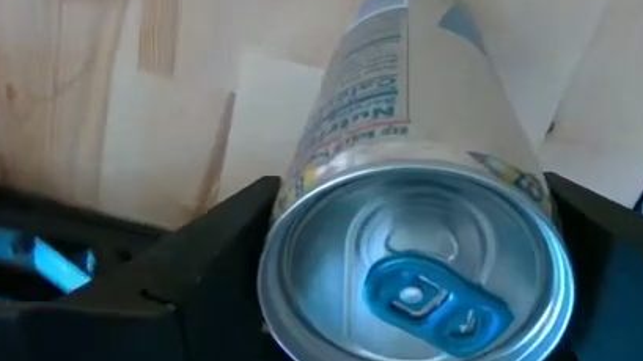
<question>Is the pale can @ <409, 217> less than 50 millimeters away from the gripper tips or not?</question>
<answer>Yes.</answer>
